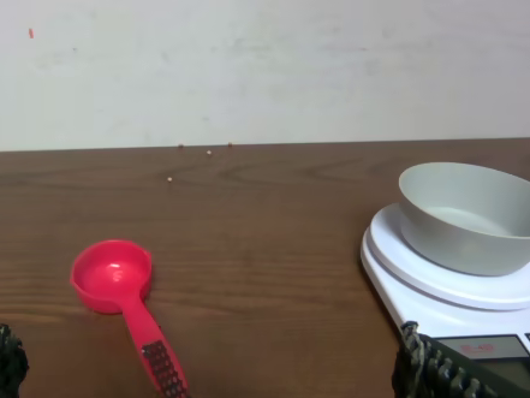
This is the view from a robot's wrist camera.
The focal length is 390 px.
> If this image were projected onto a see-through screen, is the bowl at (482, 218) on the right or left for viewers behind the screen?
left
> A person stands in front of the camera, facing it. Which of their hands, left or right, is farther from the bowl at (482, 218)?
right
